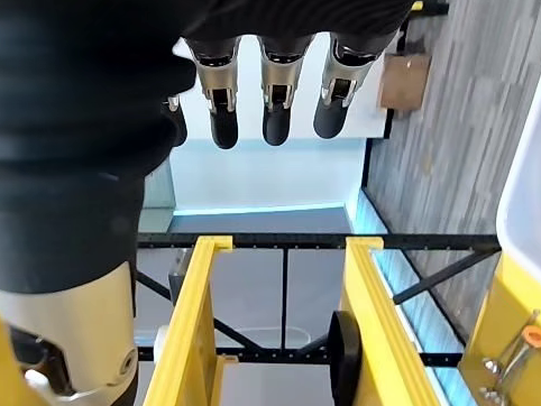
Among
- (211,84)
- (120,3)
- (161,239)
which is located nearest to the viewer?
(120,3)

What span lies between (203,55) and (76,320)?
101 millimetres

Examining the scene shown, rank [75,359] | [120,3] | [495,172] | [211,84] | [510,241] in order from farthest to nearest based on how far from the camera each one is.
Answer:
[495,172] > [510,241] > [211,84] > [75,359] > [120,3]

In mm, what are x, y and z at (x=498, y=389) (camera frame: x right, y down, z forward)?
(422, 346, 673)

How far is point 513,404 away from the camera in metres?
0.676

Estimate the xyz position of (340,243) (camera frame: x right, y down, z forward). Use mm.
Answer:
(147, 86, 749)

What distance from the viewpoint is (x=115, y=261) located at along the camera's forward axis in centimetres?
6.8

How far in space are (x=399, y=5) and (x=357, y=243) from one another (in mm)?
601

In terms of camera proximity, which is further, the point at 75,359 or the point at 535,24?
the point at 535,24

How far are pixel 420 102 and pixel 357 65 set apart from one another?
4.875 ft

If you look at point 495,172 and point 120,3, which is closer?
point 120,3

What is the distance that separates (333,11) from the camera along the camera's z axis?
0.082 m

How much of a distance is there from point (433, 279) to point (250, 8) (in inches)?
31.14

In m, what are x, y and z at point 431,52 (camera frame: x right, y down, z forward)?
(0.613, -0.576, 1.368)

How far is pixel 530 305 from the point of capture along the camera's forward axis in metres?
0.643

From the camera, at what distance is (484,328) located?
0.722 metres

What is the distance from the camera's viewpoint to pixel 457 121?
1227 mm

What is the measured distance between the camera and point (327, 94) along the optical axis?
0.545 feet

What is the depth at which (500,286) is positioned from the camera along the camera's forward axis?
68.3cm

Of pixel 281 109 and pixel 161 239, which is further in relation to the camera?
pixel 161 239

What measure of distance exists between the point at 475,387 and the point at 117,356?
88.5cm

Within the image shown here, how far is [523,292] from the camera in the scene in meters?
0.659

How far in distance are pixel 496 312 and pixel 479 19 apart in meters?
0.868
